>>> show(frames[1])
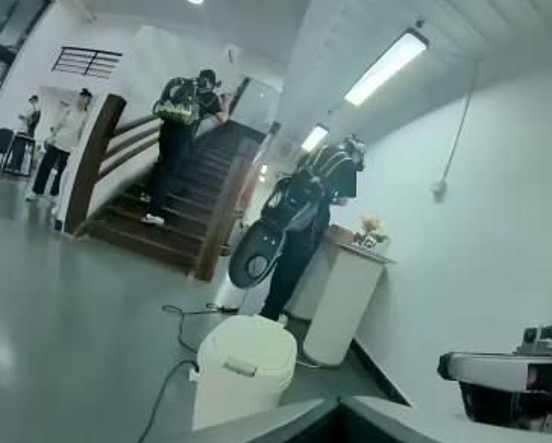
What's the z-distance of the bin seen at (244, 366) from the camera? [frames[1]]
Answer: approximately 43.7 cm
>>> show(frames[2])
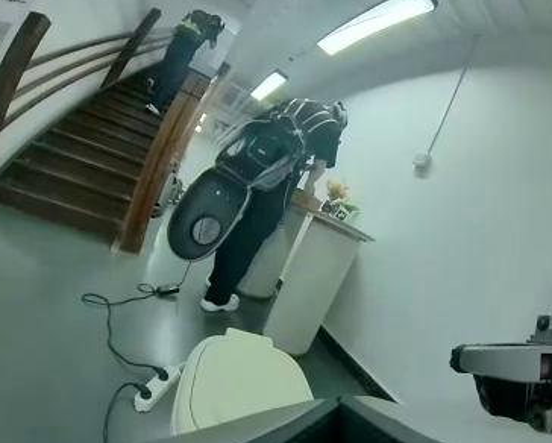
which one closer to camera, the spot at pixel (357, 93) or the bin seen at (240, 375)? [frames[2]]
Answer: the bin seen at (240, 375)
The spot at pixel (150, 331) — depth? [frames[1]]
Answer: approximately 112.9 cm
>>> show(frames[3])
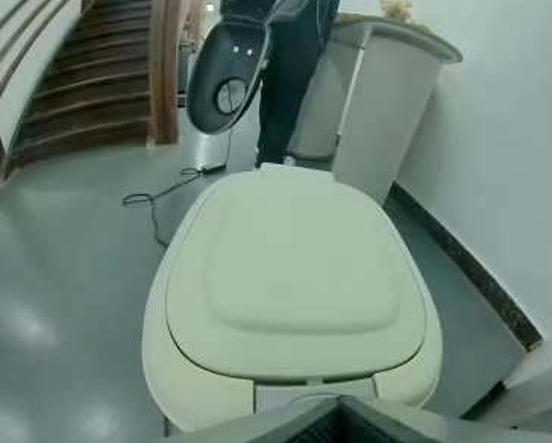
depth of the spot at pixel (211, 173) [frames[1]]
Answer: approximately 386.9 cm
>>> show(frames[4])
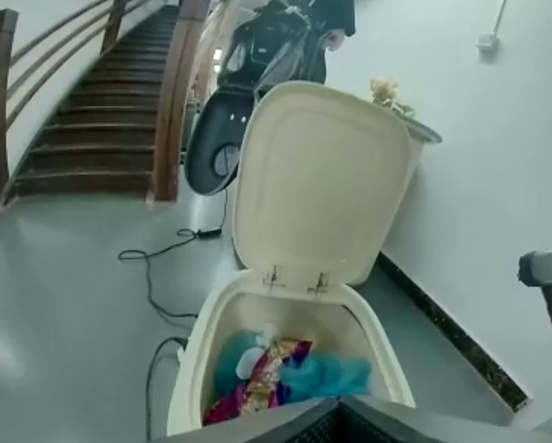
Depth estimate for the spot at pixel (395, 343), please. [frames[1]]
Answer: approximately 114.5 cm
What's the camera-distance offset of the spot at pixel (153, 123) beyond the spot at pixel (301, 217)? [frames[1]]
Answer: approximately 173.6 cm
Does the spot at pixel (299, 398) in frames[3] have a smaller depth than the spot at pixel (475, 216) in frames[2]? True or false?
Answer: true
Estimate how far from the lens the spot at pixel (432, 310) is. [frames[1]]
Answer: approximately 97.9 cm
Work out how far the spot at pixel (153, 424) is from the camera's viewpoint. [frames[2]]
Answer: approximately 51.2 cm
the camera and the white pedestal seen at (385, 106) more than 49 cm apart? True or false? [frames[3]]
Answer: true
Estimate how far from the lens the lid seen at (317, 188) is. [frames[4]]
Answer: approximately 28.1 cm
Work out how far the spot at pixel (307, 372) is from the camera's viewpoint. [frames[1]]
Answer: approximately 113.3 cm
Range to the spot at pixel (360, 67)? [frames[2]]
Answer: approximately 269.3 cm
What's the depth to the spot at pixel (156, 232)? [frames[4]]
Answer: approximately 128.2 cm
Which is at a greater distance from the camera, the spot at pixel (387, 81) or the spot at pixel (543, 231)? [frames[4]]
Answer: the spot at pixel (387, 81)
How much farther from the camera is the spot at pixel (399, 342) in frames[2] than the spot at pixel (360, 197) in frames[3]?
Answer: 65.7 cm
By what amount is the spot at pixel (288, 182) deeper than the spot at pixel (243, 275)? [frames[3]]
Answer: approximately 12.3 cm
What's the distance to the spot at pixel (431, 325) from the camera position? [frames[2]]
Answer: approximately 83.4 cm
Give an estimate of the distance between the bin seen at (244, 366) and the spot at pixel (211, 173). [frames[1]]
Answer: approximately 372.0 cm
